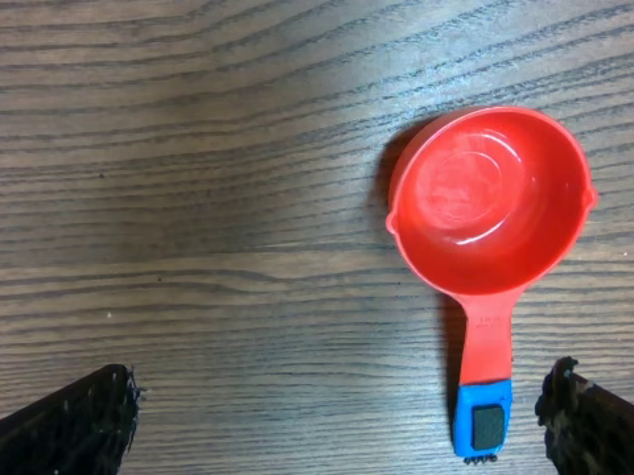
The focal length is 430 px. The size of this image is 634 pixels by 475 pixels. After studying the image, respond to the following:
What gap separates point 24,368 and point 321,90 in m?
0.173

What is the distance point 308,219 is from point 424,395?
0.308ft

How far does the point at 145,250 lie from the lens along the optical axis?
0.576 feet

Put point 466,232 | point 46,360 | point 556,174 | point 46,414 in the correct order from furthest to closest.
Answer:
point 46,360 > point 466,232 > point 556,174 > point 46,414

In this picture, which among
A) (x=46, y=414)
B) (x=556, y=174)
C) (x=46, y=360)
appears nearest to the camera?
(x=46, y=414)

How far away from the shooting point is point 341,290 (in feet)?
0.579

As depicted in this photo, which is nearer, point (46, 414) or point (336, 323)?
point (46, 414)

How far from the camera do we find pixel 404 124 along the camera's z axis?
0.520 ft

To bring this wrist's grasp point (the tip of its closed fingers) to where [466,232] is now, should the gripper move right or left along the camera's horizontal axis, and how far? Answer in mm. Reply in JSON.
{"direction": "right", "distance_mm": 53}

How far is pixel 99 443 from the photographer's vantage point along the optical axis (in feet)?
0.286

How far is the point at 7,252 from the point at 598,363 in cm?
25.3

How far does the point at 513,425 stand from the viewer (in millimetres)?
189

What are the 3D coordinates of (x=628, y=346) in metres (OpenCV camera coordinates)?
(0.136, 0.048, 0.177)

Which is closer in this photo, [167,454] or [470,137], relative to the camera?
[470,137]

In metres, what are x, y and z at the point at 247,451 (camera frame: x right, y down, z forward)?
(-0.032, 0.099, 0.199)

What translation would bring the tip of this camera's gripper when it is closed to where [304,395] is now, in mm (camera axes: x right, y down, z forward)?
(-11, 36, 95)

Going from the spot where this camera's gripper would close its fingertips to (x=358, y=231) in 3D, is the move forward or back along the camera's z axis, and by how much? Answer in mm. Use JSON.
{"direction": "forward", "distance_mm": 75}

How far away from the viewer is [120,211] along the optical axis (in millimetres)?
172

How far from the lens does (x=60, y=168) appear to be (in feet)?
0.555

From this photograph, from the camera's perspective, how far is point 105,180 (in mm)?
170

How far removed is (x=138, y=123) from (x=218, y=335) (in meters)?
0.090

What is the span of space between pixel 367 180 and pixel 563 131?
0.069 meters

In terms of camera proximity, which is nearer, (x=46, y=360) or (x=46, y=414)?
(x=46, y=414)

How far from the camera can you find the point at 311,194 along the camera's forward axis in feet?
0.548

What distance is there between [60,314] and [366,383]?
5.22 inches

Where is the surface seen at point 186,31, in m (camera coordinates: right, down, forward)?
(-0.046, -0.073, 0.155)

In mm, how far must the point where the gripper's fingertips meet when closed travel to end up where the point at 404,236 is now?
65
